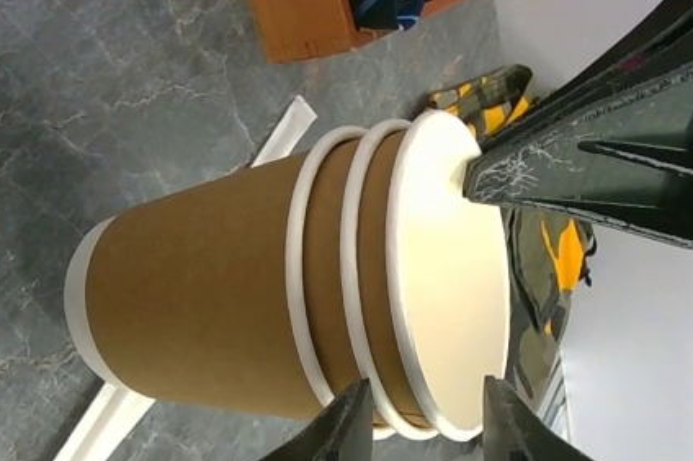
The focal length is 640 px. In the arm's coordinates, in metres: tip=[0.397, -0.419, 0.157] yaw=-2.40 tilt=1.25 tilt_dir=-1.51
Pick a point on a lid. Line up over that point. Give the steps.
Lid: pixel (447, 239)
Going straight down, the gripper lands at: (289, 382)
Offset right in the picture ≈ 0.046 m
Offset up in the picture ≈ 0.040 m
Picture right, in the arm's axes = (cos(yaw), sin(yaw)) = (cos(-2.40), sin(-2.40)) = (-0.737, -0.675)
Picture up, in the arm's axes = (-sin(yaw), cos(yaw)) = (0.675, -0.737)
Move = offset right × picture right + offset up × picture up = 0.046 × (-0.737, -0.675) + 0.040 × (0.675, -0.737) = (-0.007, -0.061) m
New position = tip + move = (0.397, -0.419) + (-0.007, -0.061) = (0.390, -0.480) m
Length of the move = √((-0.007)² + (-0.061)²) = 0.061 m
Lined up before moving (within 0.02 m)? 0.061 ≥ 0.02, so no
